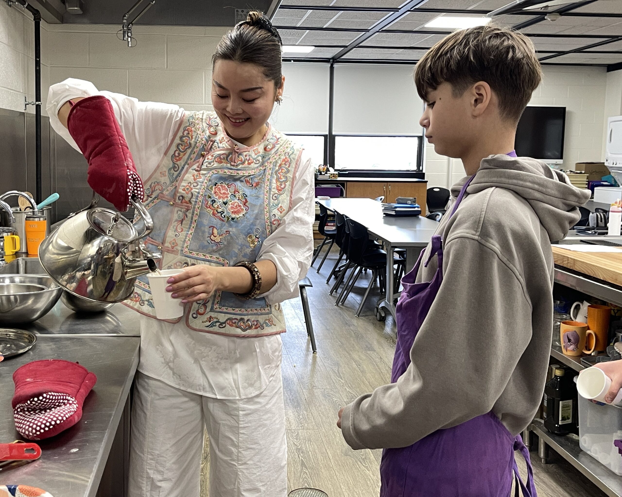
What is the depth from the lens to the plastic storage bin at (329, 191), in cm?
926.6
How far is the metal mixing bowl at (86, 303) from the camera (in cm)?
181.8
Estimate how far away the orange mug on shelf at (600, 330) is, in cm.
258.8
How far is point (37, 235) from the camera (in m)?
2.711
